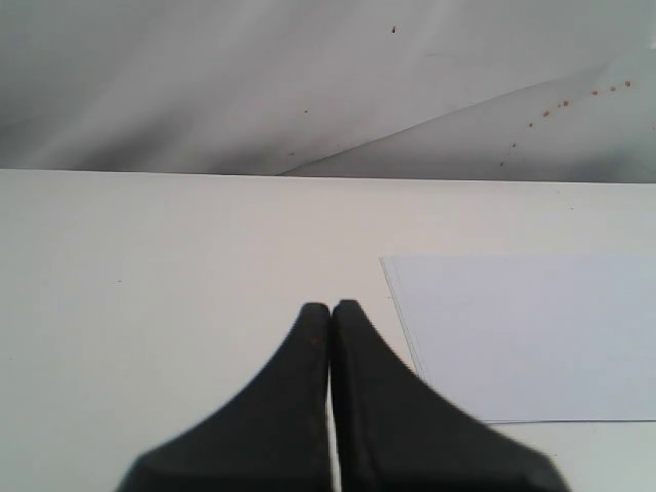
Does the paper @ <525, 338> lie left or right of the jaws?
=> right
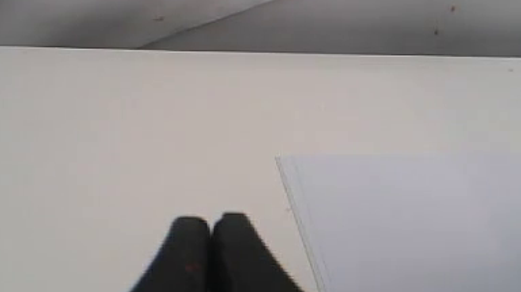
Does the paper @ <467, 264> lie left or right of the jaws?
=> right
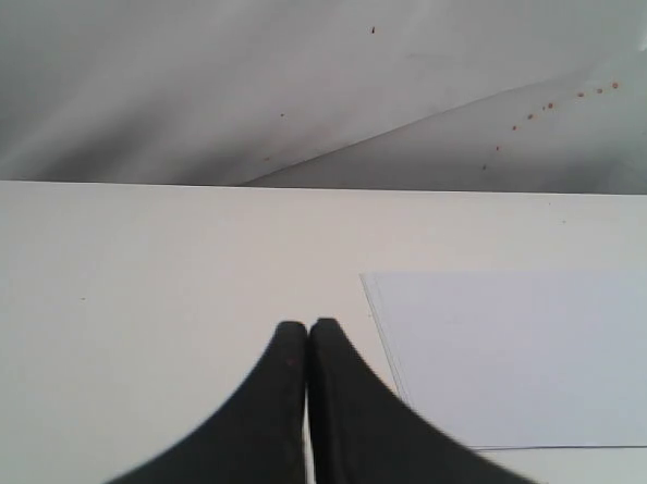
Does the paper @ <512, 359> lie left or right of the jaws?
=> right
